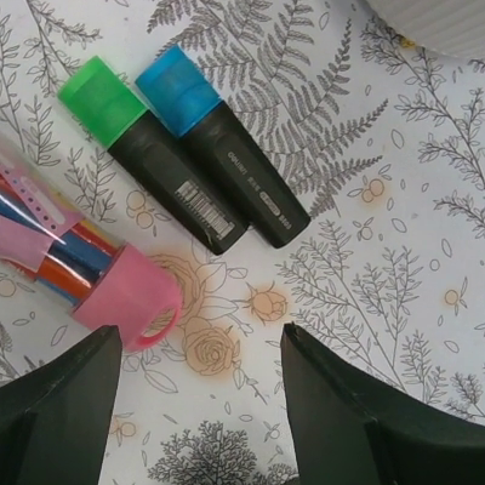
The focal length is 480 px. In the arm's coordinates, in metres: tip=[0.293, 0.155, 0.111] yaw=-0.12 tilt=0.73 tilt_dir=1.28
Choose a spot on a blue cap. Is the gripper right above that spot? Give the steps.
Blue cap: at (172, 84)
Where the gripper would land: (179, 293)
Gap right in the picture ≈ -0.001 m
Gap up in the picture ≈ 0.094 m
Picture right, in the arm's axes = (cos(yaw), sin(yaw)) = (cos(-0.12), sin(-0.12)) = (0.993, -0.120)
Picture up, in the arm's axes = (-sin(yaw), cos(yaw)) = (0.120, 0.993)
Move = gap right × picture right + gap up × picture up = -0.001 × (0.993, -0.120) + 0.094 × (0.120, 0.993) = (0.010, 0.093) m
Target = tip + move = (0.293, 0.155) + (0.010, 0.093) = (0.303, 0.248) m
Length of the move = √(0.010² + 0.093²) = 0.094 m
Lined up (within 0.02 m)? 0.094 ≥ 0.02, so no
